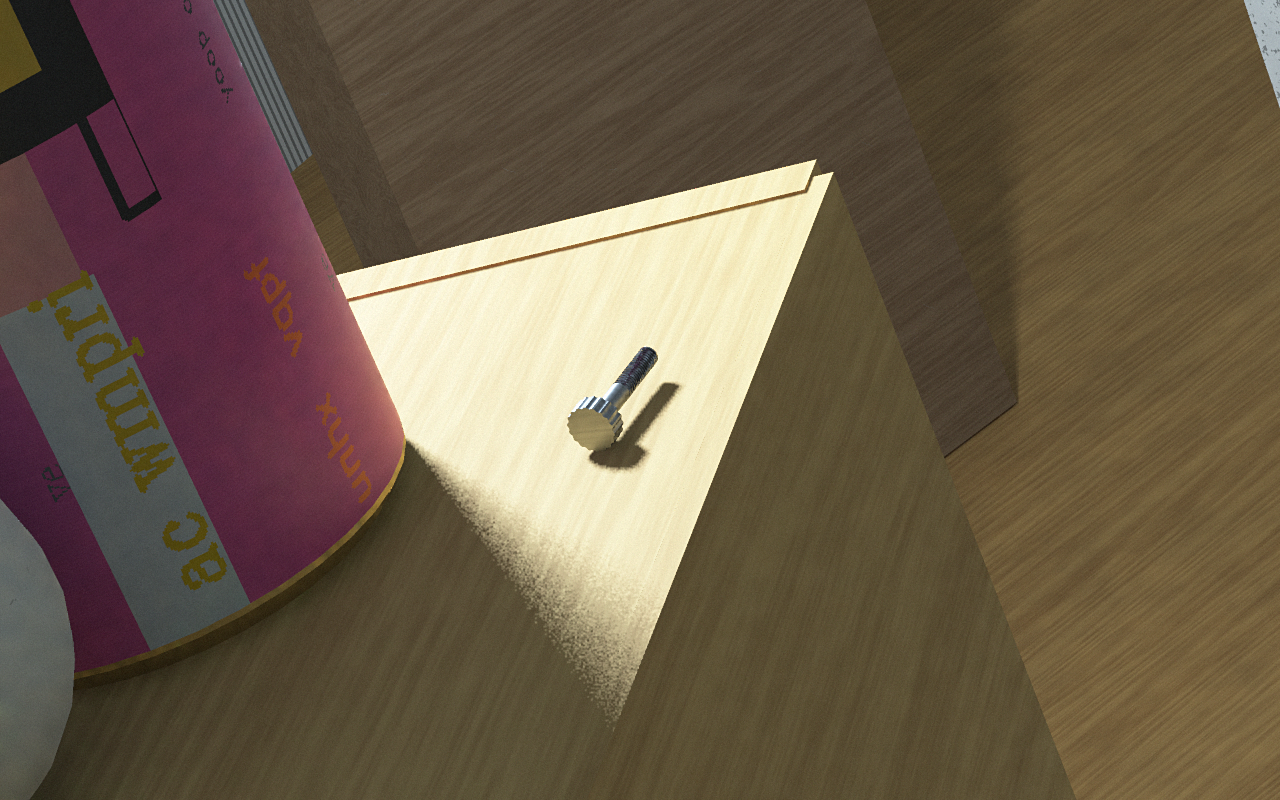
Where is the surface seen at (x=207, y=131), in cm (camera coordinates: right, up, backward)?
(-5.6, 3.5, -55.9)

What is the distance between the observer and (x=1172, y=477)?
3.425 metres

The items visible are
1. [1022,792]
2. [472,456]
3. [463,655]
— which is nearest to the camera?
[463,655]

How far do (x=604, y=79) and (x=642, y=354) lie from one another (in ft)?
9.008

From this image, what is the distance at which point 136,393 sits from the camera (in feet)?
1.821

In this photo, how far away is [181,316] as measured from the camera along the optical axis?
1.824 ft

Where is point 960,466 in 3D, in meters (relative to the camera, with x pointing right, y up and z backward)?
(0.267, -0.055, -3.572)

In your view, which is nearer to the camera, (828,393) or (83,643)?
(83,643)

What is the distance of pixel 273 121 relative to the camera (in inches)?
186.01

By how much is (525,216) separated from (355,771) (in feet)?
9.126

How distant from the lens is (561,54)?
3.301 m

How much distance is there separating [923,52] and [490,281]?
3.762 meters

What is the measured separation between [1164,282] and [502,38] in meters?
0.748

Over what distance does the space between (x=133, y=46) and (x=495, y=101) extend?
107.50 inches

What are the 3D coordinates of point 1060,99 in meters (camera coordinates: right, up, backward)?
(0.408, 0.291, -4.152)

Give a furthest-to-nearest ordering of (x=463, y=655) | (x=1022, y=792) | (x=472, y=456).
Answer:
(x=1022, y=792), (x=472, y=456), (x=463, y=655)

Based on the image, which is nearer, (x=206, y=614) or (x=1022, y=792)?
(x=206, y=614)

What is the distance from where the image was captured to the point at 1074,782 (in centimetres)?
308.9

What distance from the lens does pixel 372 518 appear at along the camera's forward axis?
585 mm

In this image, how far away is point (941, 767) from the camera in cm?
62.6

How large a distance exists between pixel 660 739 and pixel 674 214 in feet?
0.442

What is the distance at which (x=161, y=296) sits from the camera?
55.4 centimetres
